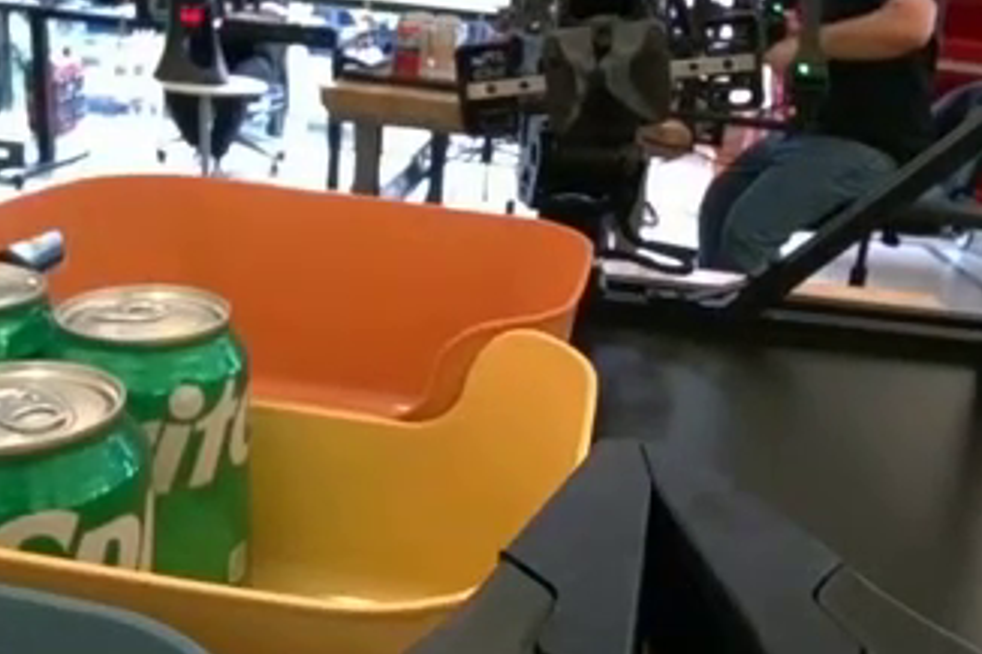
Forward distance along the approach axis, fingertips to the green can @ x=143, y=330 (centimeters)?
19.5cm
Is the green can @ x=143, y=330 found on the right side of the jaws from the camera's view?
nope
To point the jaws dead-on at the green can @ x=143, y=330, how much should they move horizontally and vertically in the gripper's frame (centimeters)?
14.2cm to the left, 5.5cm down
